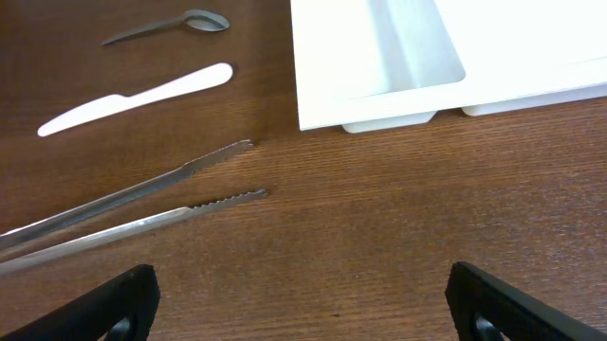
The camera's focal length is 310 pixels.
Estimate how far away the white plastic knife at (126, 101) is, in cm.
27.1
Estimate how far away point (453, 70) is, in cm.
18.2
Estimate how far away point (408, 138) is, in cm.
20.2
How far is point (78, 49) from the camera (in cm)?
31.1
